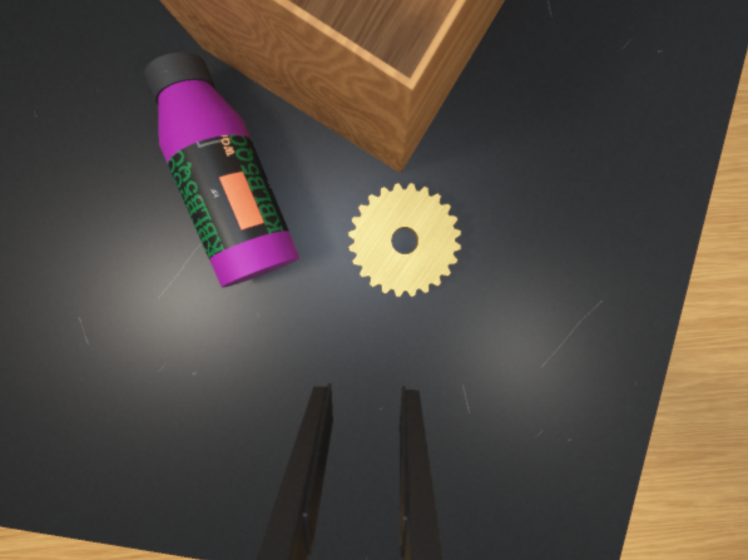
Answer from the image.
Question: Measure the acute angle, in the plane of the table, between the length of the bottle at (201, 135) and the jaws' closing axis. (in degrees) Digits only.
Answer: 66

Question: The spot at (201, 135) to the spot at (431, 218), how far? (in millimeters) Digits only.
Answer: 120

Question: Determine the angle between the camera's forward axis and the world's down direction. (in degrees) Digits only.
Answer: 4

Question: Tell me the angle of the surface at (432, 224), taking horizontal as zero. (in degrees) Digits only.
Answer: 0

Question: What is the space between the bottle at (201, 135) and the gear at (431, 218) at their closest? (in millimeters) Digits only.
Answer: 27

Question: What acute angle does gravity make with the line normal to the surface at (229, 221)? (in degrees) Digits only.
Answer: 4

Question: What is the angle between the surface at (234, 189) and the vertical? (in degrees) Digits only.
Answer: 65

